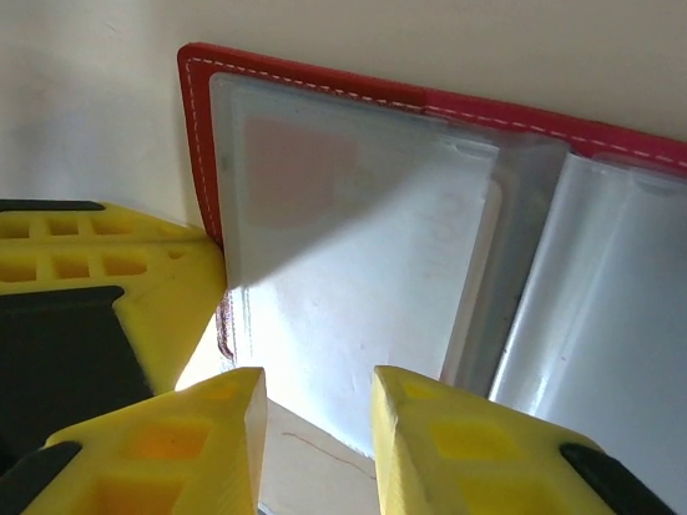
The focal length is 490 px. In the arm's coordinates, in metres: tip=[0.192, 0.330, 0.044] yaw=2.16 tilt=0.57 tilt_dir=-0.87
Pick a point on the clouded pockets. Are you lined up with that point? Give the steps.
Clouded pockets: at (341, 279)
Going straight down, the gripper lands at: (372, 325)
Error right in the image ≈ -0.008 m
Error up in the image ≈ 0.009 m
Image right, in the arm's axes = (cos(yaw), sin(yaw)) = (cos(2.16), sin(2.16)) = (-0.556, 0.831)
Image up, in the arm's axes = (-sin(yaw), cos(yaw)) = (-0.831, -0.556)
Move = error right · image right + error up · image up = -0.008 · (-0.556, 0.831) + 0.009 · (-0.831, -0.556) = (-0.003, -0.012) m
New position = tip + move = (0.192, 0.330) + (-0.003, -0.012) = (0.189, 0.318) m
Distance to move = √((-0.003)² + (-0.012)²) = 0.012 m
Lined up (within 0.02 m)? 0.012 < 0.02, so yes
